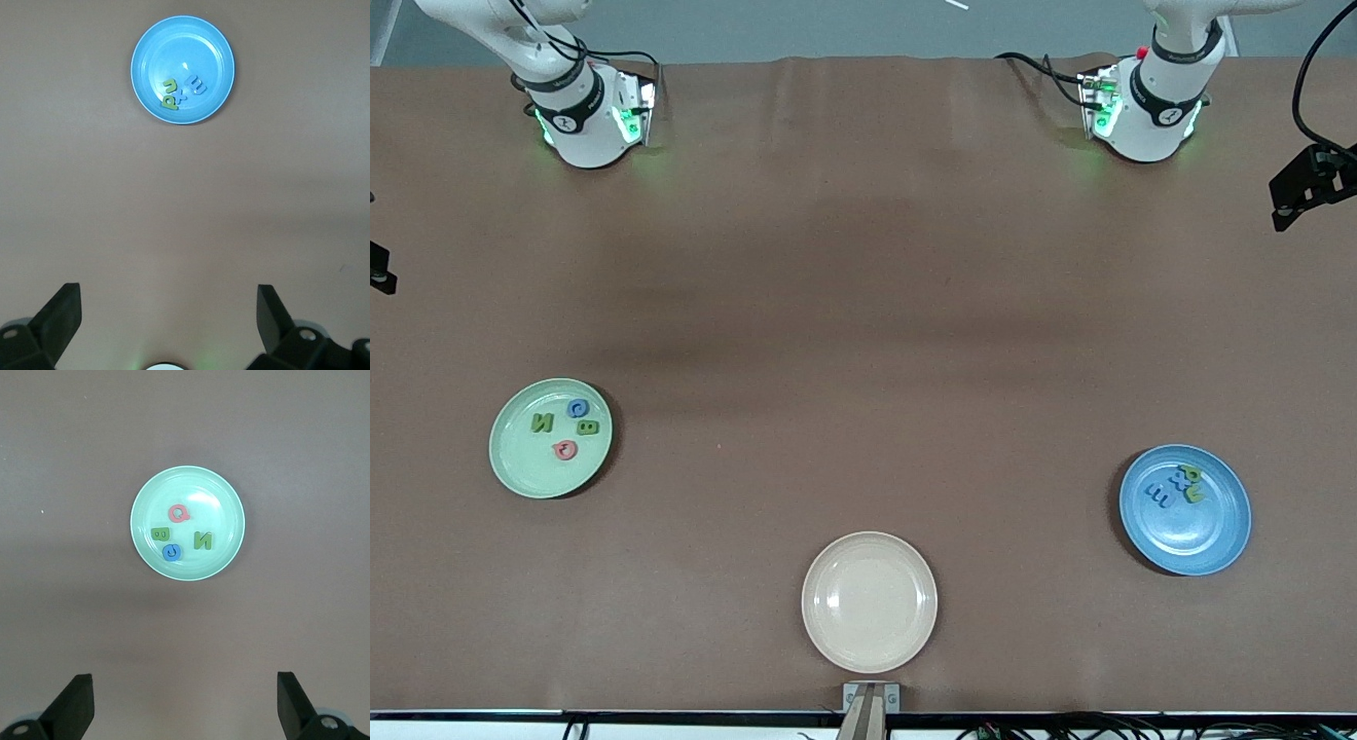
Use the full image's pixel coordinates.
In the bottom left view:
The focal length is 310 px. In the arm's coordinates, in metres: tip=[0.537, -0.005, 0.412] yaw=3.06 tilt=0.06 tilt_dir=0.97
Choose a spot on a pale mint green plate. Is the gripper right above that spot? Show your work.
Pale mint green plate: pixel (217, 498)
Spot straight below the gripper: (204, 560)
Error right in the picture: about 0.025 m
Error up in the picture: about 0.109 m
Picture right, in the arm's axes = (cos(yaw), sin(yaw)) = (cos(3.06), sin(3.06)) = (-0.997, 0.082)
Picture up, in the arm's axes = (-sin(yaw), cos(yaw)) = (-0.082, -0.997)
Move = error right * picture right + error up * picture up = 0.025 * (-0.997, 0.082) + 0.109 * (-0.082, -0.997) = (-0.034, -0.107) m
Goal = tip + move = (0.537, -0.005) + (-0.034, -0.107) = (0.503, -0.112) m
Length of the move = sqrt((-0.034)^2 + (-0.107)^2) = 0.112 m
Lined up (within 0.02 m)? 0.112 >= 0.02, so no
